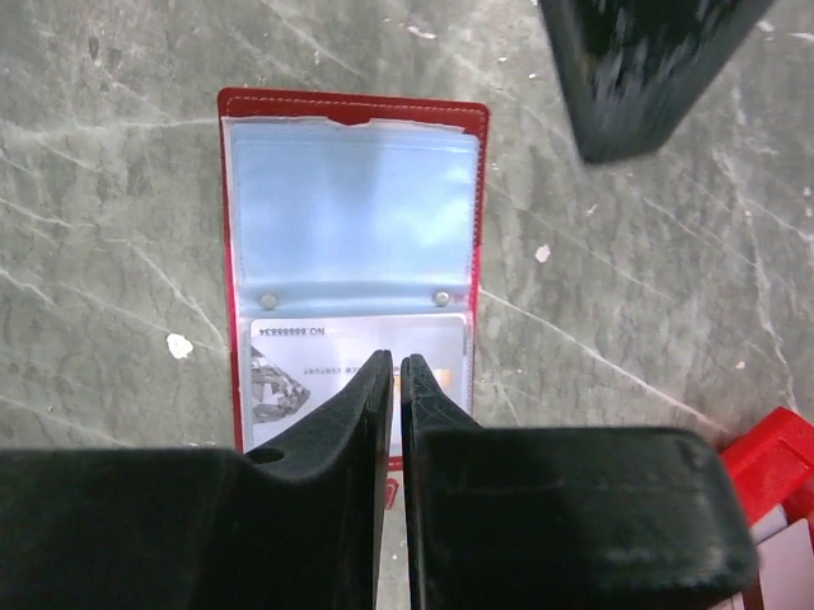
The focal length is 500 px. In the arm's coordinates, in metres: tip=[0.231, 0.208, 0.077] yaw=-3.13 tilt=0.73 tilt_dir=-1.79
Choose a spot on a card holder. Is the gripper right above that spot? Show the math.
Card holder: pixel (354, 191)
Where the gripper would land: (382, 319)
Offset right in the picture ≈ -0.010 m
Offset up in the picture ≈ 0.050 m
Picture right, in the arm's axes = (cos(yaw), sin(yaw)) = (cos(-3.13), sin(-3.13)) = (-1.000, -0.012)
Picture up, in the arm's axes = (-sin(yaw), cos(yaw)) = (0.012, -1.000)
Move = offset right · picture right + offset up · picture up = -0.010 · (-1.000, -0.012) + 0.050 · (0.012, -1.000) = (0.011, -0.050) m
Target = tip + move = (0.231, 0.208) + (0.011, -0.050) = (0.242, 0.158) m
Length of the move = √(0.011² + (-0.050)²) = 0.051 m
Lined up (within 0.02 m)? 0.051 ≥ 0.02, so no
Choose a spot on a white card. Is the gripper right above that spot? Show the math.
White card: pixel (307, 359)
Where the gripper would land: (382, 319)
Offset right in the picture ≈ -0.030 m
Offset up in the picture ≈ -0.015 m
Picture right, in the arm's axes = (cos(yaw), sin(yaw)) = (cos(-3.13), sin(-3.13)) = (-1.000, -0.012)
Picture up, in the arm's axes = (-sin(yaw), cos(yaw)) = (0.012, -1.000)
Move = offset right · picture right + offset up · picture up = -0.030 · (-1.000, -0.012) + (-0.015) · (0.012, -1.000) = (0.030, 0.015) m
Target = tip + move = (0.231, 0.208) + (0.030, 0.015) = (0.261, 0.223) m
Length of the move = √(0.030² + 0.015²) = 0.034 m
Lined up (within 0.02 m)? 0.034 ≥ 0.02, so no
